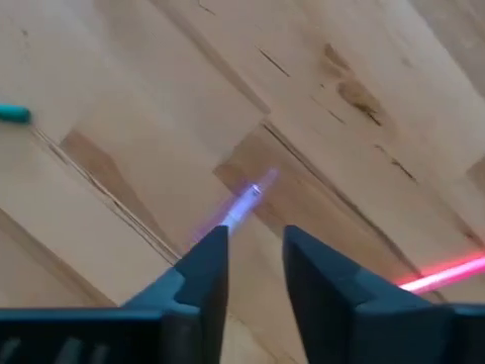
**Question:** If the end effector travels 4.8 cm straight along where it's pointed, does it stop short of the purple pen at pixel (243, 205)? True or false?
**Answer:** True

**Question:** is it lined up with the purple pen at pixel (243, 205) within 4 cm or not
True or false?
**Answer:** True

